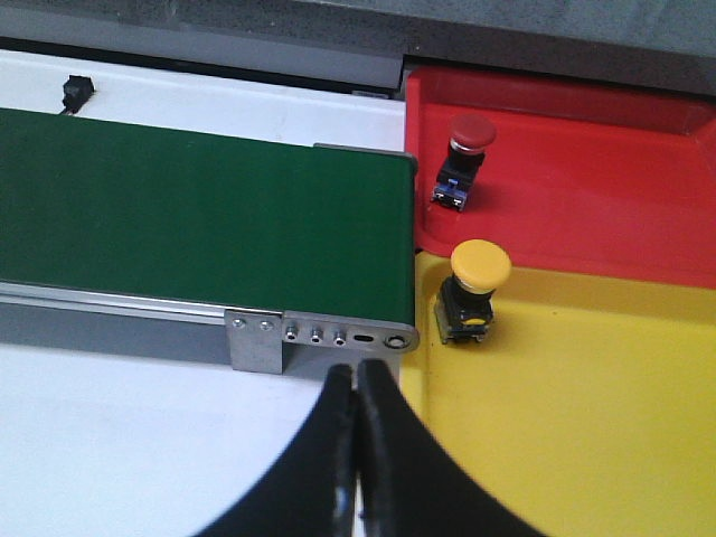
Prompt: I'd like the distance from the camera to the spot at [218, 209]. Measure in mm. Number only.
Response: 363

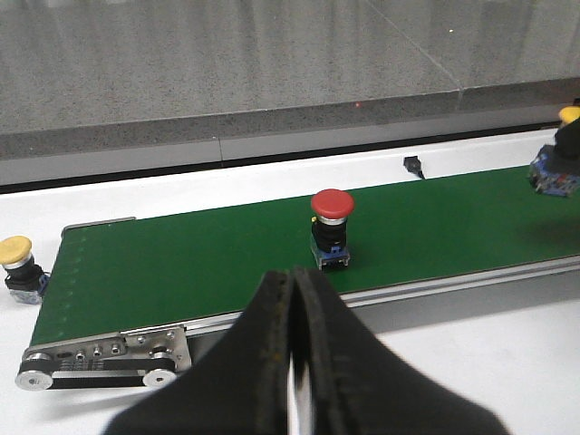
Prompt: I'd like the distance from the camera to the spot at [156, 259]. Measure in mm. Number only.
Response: 448

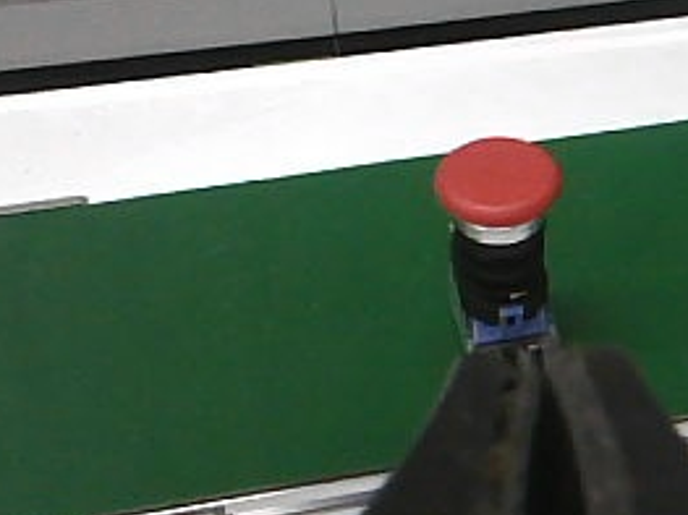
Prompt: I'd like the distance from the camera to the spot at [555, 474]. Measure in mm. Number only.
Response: 109

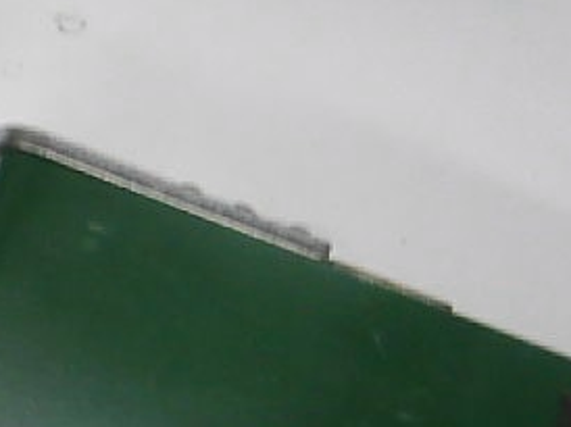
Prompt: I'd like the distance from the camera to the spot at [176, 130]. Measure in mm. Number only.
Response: 312

